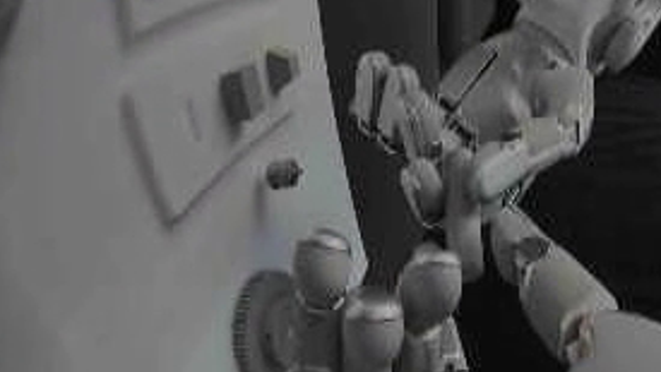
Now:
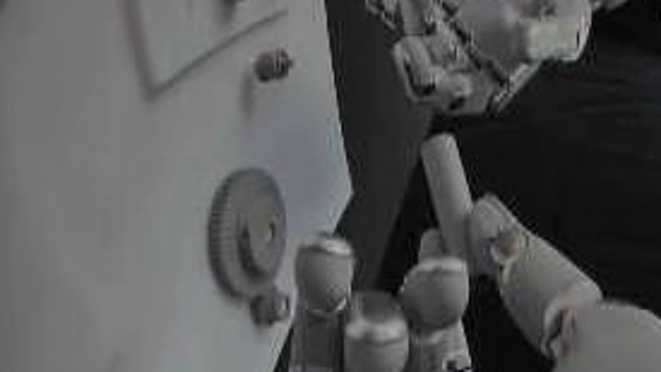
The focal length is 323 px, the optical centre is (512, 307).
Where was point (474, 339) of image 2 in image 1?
out of view
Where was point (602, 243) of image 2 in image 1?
[618, 280]
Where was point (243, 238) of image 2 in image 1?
[266, 339]
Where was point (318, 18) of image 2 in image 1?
[323, 111]
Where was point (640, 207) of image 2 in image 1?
[655, 239]
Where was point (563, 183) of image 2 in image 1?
[577, 223]
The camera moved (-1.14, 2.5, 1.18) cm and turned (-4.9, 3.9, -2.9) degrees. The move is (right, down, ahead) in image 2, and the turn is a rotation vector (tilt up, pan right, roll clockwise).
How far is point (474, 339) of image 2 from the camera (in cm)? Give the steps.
Match in image 1: out of view, so can't triangulate
Estimated depth ≈ 77.6 cm
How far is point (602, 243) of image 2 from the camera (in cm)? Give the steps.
Match in image 1: (618, 280)
Lens distortion: too large to triangulate
Estimated depth ≈ 102.7 cm
